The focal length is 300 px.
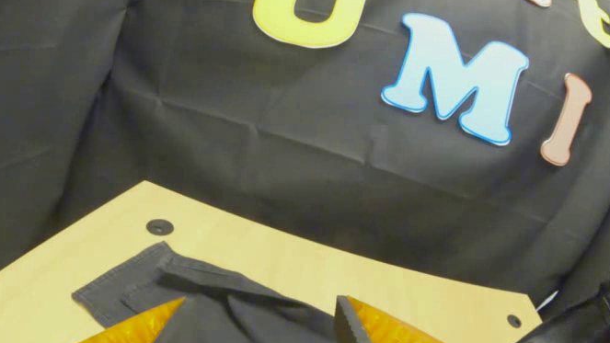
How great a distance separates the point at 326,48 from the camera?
0.743 m

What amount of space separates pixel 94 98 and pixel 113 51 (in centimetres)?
24.9

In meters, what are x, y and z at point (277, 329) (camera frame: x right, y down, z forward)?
(-0.035, 0.266, 0.376)

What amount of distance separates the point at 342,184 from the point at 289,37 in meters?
0.499

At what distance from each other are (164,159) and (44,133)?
0.514m

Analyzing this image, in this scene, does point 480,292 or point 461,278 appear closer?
point 480,292

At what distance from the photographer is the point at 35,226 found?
2.672 feet

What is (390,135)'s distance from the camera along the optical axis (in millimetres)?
767

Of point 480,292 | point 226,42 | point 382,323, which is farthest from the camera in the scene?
point 226,42

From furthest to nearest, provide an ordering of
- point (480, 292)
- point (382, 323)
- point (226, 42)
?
1. point (226, 42)
2. point (480, 292)
3. point (382, 323)

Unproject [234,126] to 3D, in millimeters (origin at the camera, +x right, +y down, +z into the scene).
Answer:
(-216, -160, 878)

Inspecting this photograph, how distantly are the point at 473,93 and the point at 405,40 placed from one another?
24.0cm

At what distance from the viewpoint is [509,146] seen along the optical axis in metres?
0.685

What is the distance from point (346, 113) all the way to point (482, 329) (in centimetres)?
72.1

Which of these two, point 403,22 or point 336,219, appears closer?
point 403,22

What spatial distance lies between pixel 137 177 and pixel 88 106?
424 millimetres

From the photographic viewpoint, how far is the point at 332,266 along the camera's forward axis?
0.636 metres

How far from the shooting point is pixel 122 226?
539 millimetres

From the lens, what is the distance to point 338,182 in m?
0.837

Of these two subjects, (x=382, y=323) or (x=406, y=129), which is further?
(x=406, y=129)

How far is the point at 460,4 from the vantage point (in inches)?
24.20

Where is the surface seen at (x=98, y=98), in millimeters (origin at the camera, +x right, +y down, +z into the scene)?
(-883, -375, 1016)

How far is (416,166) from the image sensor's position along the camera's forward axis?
772 mm
